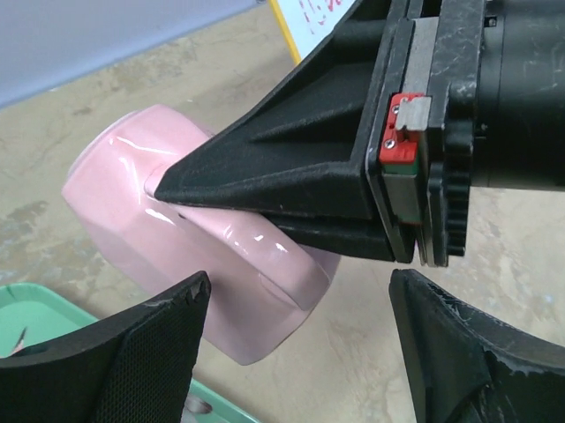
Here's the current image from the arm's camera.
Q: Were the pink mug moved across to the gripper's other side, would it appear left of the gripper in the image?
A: no
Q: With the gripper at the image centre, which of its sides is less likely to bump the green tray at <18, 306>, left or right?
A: right
